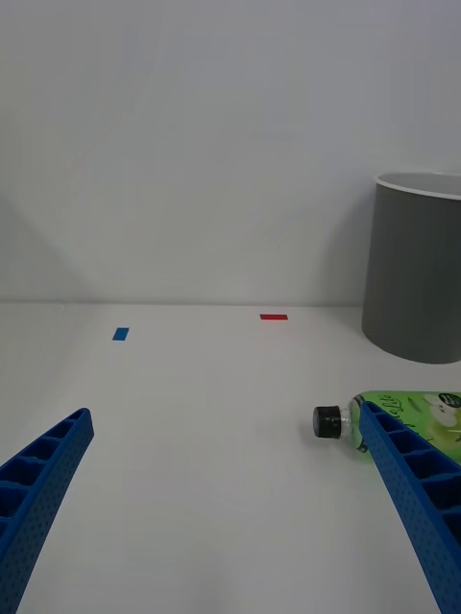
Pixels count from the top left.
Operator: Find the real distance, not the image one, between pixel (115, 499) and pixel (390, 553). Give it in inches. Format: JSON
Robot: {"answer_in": 8.9}
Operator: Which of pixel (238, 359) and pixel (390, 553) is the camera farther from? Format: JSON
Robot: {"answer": "pixel (238, 359)"}
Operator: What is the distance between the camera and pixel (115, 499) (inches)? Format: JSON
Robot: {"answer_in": 12.7}
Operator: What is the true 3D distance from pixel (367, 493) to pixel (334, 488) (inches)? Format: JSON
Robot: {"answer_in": 1.1}
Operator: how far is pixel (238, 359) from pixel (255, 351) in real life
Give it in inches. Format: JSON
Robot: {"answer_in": 1.3}
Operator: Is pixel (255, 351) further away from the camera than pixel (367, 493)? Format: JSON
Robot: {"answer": true}
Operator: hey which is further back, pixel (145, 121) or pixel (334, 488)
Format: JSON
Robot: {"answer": "pixel (145, 121)"}
